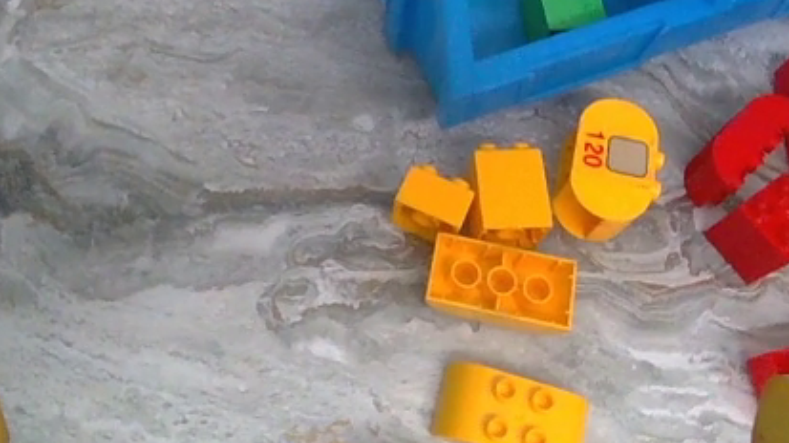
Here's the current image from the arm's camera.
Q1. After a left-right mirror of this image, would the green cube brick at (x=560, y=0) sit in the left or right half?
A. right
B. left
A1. B

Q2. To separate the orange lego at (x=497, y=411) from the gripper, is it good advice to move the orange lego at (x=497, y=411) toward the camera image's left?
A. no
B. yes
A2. A

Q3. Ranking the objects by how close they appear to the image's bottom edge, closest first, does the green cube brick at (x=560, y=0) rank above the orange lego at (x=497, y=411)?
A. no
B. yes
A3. A

